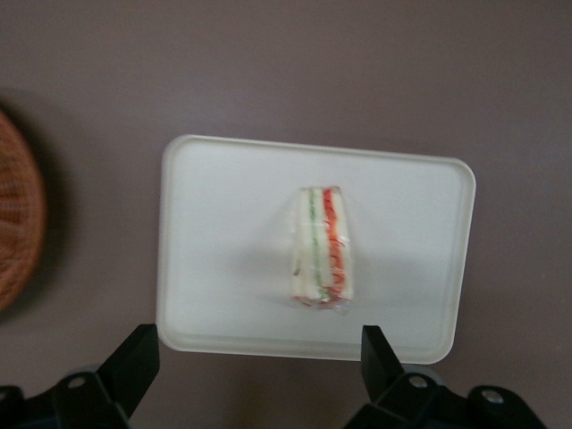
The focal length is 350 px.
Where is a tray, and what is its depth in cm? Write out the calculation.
Location: (229, 192)
Edge pixels: (160, 241), (464, 259)
Size in pixels = √((464 - 160)² + (259 - 241)²) = 305 px
Physical size ≈ 38.0 cm
Distance = focal length · physical size / size in pixels = 350 · 38.0 / 305 = 43.6 cm
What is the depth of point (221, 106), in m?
0.407
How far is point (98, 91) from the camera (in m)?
0.398
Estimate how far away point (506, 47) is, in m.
0.412
